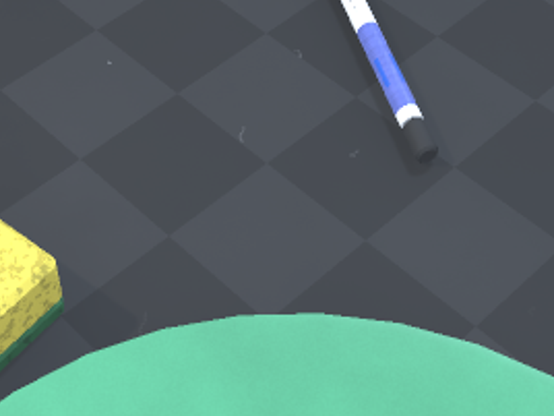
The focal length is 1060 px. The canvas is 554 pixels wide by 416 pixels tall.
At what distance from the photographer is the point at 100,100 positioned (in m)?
0.35

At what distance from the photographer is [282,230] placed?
1.060 feet

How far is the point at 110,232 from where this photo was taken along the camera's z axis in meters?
0.32

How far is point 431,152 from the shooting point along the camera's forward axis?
0.34m

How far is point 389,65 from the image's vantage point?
1.177 feet

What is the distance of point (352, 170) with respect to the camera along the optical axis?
33.9 cm
